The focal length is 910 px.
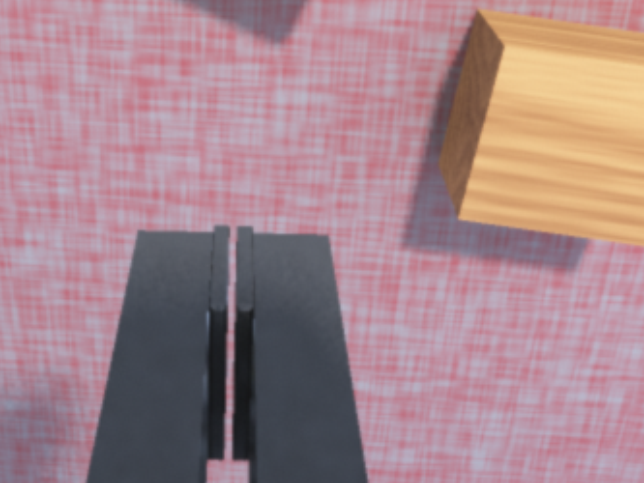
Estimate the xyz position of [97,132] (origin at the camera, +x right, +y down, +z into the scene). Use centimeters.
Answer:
(-7.3, -3.6, 28.9)

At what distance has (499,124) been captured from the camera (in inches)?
9.87

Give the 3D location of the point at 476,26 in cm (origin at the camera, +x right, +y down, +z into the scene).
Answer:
(4.6, -6.4, 27.2)

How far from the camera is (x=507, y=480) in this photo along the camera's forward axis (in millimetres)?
364

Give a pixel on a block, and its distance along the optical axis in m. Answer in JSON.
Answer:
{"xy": [571, 128], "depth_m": 0.252}

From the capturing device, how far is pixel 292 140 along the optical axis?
293 mm

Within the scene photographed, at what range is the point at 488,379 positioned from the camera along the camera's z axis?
341 mm

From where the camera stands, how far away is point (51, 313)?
323mm

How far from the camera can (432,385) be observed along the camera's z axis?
0.34 metres

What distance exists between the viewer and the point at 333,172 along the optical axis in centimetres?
29.9

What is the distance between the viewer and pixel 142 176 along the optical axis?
0.30 meters
